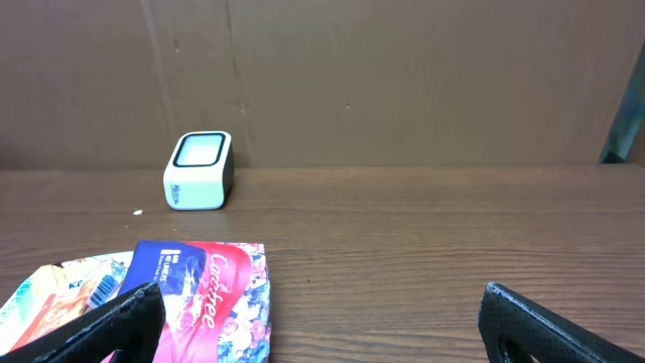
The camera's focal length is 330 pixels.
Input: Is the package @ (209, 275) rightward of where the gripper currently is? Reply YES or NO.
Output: NO
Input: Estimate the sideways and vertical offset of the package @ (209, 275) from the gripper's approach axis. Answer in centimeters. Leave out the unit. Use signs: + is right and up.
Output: [-9.3, -11.5]
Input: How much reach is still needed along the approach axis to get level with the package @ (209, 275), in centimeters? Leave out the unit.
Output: 14.2
